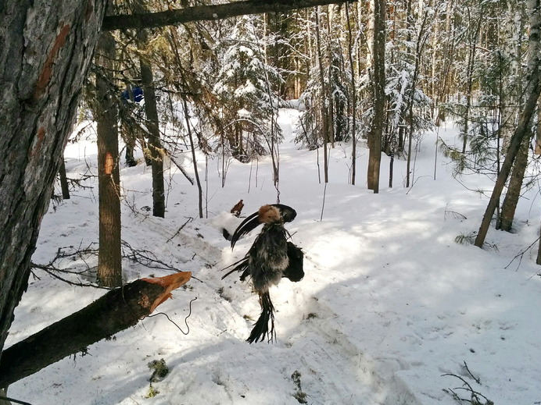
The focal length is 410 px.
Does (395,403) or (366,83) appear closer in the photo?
(395,403)

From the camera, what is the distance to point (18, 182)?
812mm

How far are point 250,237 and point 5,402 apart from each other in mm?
5569

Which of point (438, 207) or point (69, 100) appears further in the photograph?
point (438, 207)

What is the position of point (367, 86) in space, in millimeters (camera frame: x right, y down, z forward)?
(3494, -4228, 15341)

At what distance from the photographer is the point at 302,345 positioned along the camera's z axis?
5.08m

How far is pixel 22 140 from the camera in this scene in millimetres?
795

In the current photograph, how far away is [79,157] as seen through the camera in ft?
54.8

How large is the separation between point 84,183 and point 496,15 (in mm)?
17455

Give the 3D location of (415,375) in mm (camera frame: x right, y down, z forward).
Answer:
(1485, 1792, 4409)

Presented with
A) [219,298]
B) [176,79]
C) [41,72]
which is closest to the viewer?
[41,72]

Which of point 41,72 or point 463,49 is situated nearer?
point 41,72

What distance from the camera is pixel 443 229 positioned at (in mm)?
7742

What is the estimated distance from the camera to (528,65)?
6912 millimetres

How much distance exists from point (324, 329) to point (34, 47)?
16.5 feet

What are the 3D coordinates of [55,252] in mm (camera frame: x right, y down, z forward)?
(-3535, 822, 6493)

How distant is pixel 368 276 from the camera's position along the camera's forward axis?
250 inches

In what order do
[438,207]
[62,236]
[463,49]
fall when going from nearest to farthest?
[62,236]
[438,207]
[463,49]

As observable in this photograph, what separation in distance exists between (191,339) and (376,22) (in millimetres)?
8265

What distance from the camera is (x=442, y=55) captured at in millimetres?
24398

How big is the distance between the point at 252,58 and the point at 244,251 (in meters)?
9.62

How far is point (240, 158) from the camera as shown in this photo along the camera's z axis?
604 inches

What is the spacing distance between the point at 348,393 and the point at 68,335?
146 inches
